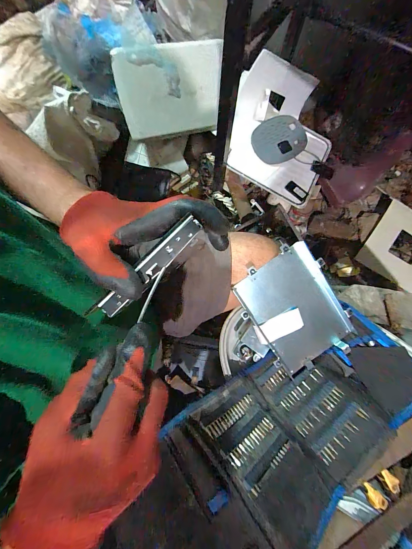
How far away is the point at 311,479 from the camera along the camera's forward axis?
0.35m

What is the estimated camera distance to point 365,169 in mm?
798

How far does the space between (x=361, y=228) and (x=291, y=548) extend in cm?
91.2

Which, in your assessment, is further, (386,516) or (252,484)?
(386,516)

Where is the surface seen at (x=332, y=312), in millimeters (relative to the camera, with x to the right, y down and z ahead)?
(218, 67, 418)

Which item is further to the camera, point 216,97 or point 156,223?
point 216,97

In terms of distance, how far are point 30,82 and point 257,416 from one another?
42.09 inches

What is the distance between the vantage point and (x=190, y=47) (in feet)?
2.23

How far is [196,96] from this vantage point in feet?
2.39

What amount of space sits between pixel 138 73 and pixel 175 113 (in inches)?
5.21

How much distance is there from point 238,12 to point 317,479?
760 mm

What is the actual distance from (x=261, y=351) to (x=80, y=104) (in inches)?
29.17

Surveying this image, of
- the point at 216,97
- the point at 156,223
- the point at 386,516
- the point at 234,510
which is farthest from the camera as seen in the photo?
the point at 216,97

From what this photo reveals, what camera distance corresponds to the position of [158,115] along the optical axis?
2.396 feet

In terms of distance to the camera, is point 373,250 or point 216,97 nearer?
point 216,97

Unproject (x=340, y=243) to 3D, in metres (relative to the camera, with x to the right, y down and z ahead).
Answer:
(0.488, -0.111, 0.880)

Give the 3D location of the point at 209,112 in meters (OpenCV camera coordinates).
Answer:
(0.009, -0.503, 0.754)

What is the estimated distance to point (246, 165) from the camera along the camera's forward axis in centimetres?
78.9

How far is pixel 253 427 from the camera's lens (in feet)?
1.25

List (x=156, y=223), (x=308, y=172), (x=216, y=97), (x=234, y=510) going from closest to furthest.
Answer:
(x=156, y=223)
(x=234, y=510)
(x=216, y=97)
(x=308, y=172)

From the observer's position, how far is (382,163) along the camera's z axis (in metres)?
0.79

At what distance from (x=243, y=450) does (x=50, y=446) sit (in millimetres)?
280

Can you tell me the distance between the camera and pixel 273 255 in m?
0.40
